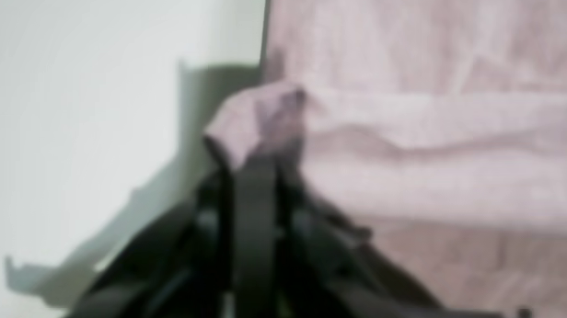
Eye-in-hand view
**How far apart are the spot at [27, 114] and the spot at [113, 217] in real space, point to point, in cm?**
6.0 centimeters

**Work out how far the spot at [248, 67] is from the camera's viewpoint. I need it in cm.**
18.4 centimeters

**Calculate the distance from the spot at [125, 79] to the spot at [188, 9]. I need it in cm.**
3.5 centimeters

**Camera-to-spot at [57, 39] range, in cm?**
20.7 centimeters

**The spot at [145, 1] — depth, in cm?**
19.8 centimeters

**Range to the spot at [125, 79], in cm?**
19.7 centimeters

